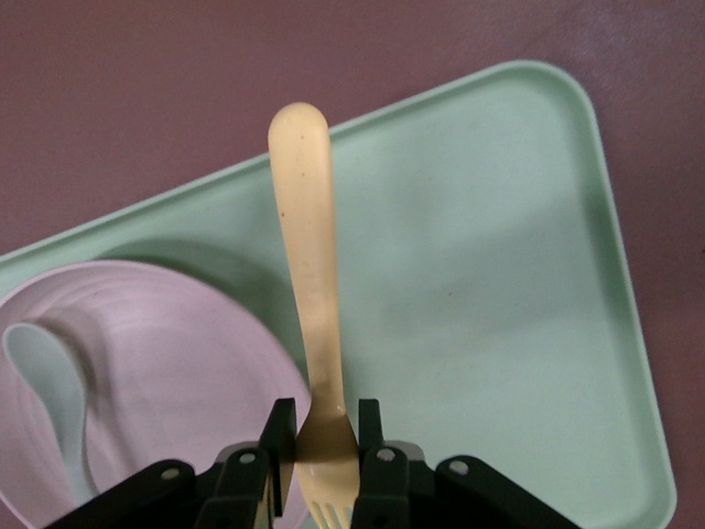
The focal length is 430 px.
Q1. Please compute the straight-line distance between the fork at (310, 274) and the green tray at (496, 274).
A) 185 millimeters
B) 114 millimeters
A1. B

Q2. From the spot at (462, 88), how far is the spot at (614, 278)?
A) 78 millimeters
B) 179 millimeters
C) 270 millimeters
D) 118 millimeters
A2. D

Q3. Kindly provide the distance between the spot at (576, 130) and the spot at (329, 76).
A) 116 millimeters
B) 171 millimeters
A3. A

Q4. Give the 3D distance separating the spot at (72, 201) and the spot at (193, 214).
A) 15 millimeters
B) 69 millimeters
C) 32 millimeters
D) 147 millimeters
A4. B

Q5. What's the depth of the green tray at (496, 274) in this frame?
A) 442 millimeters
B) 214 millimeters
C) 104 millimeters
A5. B

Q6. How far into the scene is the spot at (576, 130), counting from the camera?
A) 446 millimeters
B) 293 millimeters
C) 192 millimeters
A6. C

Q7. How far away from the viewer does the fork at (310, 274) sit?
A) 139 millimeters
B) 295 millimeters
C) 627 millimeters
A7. A

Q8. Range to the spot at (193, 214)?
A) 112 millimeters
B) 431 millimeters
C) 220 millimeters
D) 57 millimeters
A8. C

